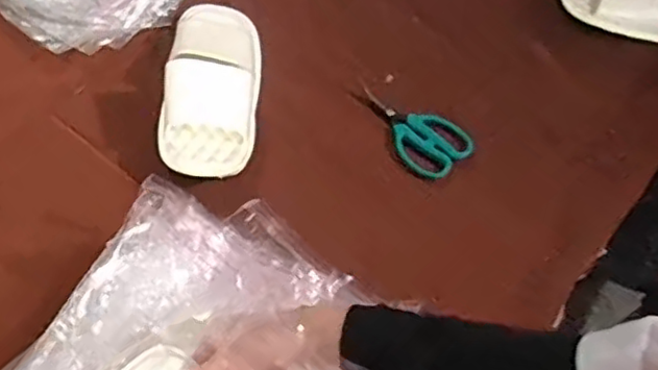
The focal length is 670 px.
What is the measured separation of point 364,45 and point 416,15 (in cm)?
9.5

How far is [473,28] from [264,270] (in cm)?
49.6

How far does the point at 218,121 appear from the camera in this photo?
0.752 metres

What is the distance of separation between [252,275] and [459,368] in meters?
0.221

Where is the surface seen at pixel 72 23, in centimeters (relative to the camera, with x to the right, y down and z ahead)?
(-33.3, -20.9, 84.6)

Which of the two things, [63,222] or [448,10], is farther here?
[448,10]

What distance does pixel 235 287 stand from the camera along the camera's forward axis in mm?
613

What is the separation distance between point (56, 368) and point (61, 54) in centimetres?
43.6

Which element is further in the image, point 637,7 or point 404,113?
point 637,7

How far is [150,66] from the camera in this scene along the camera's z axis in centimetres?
83.6

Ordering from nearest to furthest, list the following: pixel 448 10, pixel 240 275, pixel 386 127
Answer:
pixel 240 275, pixel 386 127, pixel 448 10

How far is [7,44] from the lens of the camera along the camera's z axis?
2.660 ft

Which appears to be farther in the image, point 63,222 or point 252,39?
point 252,39

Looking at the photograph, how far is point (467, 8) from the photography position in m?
0.960

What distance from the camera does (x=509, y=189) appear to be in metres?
0.827

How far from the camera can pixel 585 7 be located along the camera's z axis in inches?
38.76

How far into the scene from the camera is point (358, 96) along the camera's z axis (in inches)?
33.79

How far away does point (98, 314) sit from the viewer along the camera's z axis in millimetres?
556

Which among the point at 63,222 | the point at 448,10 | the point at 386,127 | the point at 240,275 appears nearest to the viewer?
the point at 240,275

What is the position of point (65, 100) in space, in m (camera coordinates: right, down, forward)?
(-0.315, -0.101, 0.771)

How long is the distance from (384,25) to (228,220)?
0.404 meters

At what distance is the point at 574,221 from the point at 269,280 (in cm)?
39.2

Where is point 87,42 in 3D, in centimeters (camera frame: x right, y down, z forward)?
(-30.5, -17.9, 82.1)
